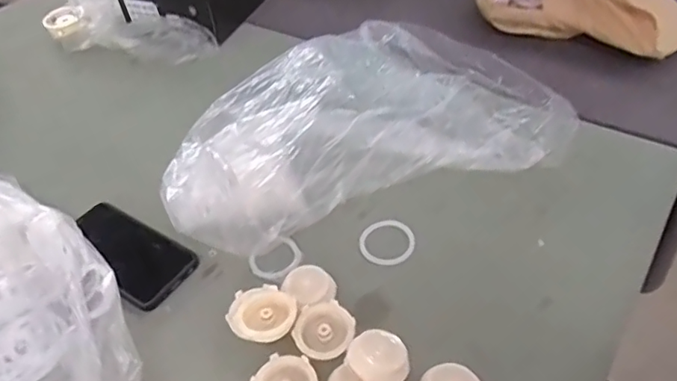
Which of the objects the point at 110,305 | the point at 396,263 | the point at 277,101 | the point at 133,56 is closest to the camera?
the point at 110,305

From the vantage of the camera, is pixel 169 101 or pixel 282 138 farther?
pixel 169 101

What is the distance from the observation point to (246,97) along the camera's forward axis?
2.266ft

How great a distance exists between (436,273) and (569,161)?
0.23m

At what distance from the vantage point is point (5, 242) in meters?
0.49

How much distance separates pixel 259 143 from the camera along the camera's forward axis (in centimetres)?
59.2

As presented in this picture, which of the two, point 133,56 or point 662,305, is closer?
point 133,56

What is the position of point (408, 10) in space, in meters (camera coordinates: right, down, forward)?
(0.119, -0.308, 0.935)

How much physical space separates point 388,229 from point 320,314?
130 millimetres

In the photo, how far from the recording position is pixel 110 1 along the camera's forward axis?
0.92 m

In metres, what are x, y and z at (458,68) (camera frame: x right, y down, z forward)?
(0.168, -0.171, 0.766)

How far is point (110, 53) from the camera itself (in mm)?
895

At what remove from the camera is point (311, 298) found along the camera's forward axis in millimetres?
518

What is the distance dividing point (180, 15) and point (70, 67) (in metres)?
0.20

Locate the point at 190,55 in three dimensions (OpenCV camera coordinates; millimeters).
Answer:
(-229, -208, 844)

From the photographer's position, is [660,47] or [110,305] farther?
[660,47]

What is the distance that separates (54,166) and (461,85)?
57.0 cm

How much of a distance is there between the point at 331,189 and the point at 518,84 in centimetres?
30.1

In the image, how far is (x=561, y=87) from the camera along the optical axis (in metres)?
0.86

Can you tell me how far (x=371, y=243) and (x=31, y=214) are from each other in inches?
13.15

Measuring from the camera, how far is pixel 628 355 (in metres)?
1.17

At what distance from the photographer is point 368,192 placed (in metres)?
0.62

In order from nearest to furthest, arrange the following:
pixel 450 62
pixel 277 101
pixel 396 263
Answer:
pixel 396 263 → pixel 277 101 → pixel 450 62
